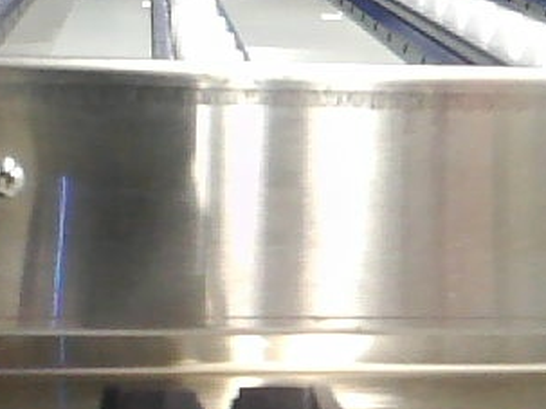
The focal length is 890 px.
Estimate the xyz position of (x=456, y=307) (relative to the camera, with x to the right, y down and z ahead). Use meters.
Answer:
(0.047, 0.026, 0.233)

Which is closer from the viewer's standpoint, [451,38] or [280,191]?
[280,191]

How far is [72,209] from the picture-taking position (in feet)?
0.67

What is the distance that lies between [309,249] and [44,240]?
64mm

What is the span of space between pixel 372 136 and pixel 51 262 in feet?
0.27

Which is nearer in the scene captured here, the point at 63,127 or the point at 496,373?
the point at 63,127

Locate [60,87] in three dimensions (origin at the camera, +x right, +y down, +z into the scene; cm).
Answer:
(-4.7, -2.6, 19.6)

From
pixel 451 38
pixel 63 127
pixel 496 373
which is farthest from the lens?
pixel 451 38

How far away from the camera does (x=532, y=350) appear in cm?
24.2

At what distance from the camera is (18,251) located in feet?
0.68

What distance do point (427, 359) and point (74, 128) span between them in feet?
0.36

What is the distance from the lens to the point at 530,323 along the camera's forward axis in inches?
9.36

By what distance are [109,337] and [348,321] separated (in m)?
0.06

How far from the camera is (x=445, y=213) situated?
0.732ft

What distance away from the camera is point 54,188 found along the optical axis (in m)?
0.20

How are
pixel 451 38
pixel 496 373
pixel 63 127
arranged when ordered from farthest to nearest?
1. pixel 451 38
2. pixel 496 373
3. pixel 63 127

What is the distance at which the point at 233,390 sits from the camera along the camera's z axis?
0.723 feet

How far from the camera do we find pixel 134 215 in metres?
0.21

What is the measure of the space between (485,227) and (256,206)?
0.06m

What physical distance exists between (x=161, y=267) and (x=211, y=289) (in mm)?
14

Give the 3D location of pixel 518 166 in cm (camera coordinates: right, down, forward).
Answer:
(5.9, -0.9, 22.1)

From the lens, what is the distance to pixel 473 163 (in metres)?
0.22
